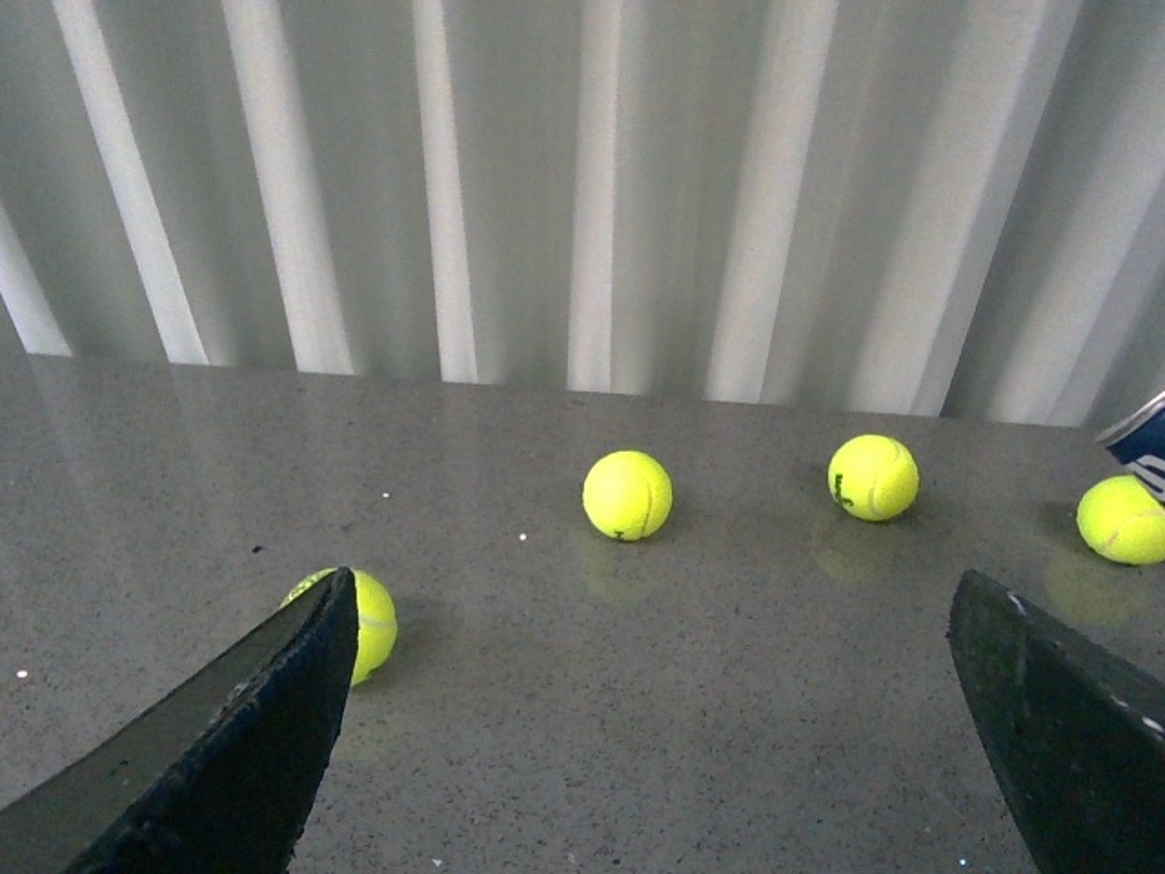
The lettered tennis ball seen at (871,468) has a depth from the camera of 571 millimetres.
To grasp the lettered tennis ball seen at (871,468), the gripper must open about 67 millimetres.
